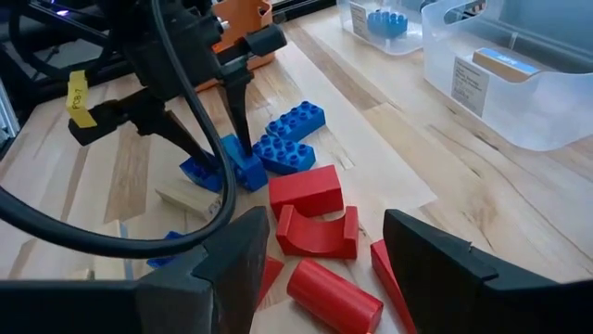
The red cylinder at (346, 307) lies to the gripper's right.
The end effector reaches the red arch-shaped block at (309, 237) with its fingertips after moving 0.5 cm left, 8.0 cm down and 11.2 cm forward.
The approach depth from the fingertips to the blue brick at (301, 121) is about 24.7 cm.
Counting only the direction the gripper points, the red cylinder at (346, 307) is ahead of the jaw tips by 4.8 cm.
